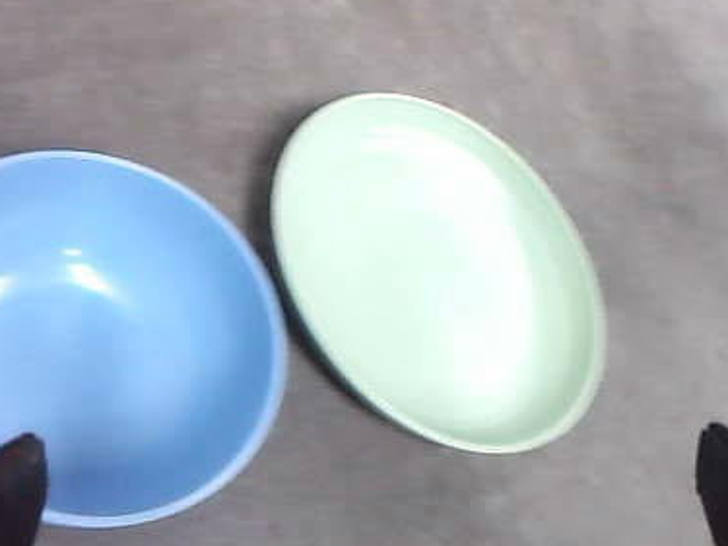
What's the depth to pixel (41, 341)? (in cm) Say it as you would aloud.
thirty-four centimetres
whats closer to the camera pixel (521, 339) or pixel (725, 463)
pixel (725, 463)
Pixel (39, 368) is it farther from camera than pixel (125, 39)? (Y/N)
N
